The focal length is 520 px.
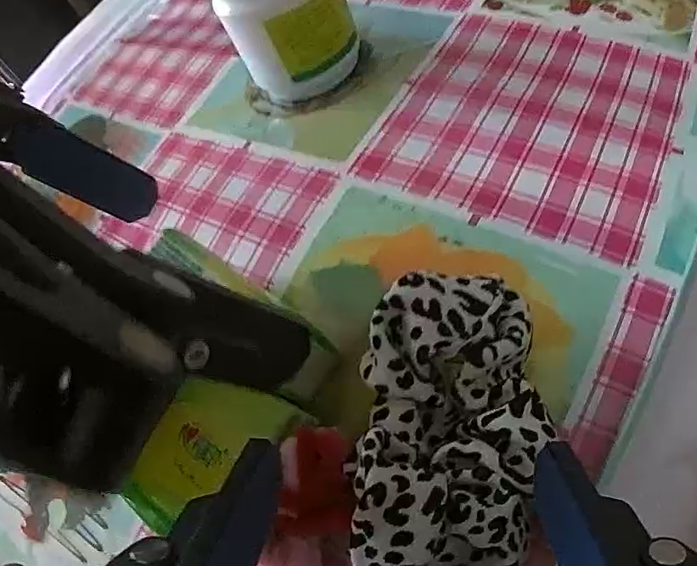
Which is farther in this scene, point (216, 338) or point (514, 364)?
point (514, 364)

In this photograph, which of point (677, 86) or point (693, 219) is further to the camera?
point (677, 86)

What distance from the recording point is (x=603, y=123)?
191 mm

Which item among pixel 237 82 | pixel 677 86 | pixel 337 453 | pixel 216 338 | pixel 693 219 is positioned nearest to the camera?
pixel 216 338

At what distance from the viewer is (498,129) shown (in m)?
0.21

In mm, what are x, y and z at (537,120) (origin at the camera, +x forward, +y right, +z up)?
(202, 78, 70)

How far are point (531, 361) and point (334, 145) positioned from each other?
0.428 feet

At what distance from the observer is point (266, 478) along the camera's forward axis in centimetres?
10.6

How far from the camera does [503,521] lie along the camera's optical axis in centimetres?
10.9

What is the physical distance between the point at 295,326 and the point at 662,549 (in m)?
0.09

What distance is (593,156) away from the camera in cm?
18.5

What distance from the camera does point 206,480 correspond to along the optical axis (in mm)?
152

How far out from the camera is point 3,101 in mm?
123

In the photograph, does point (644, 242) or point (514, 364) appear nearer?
point (514, 364)

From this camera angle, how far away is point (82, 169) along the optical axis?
0.15 m

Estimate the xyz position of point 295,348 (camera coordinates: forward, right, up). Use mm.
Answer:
(125, -13, -16)

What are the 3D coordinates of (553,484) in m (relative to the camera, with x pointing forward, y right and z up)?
(0.097, 0.043, -0.042)

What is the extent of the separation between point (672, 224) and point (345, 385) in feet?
0.43

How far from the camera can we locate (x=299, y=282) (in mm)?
201

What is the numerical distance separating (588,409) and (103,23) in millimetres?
464

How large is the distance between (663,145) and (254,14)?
18.0 centimetres

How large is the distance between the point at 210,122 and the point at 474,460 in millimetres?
223

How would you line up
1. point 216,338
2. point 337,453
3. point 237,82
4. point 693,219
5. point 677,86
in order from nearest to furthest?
point 216,338
point 337,453
point 693,219
point 677,86
point 237,82
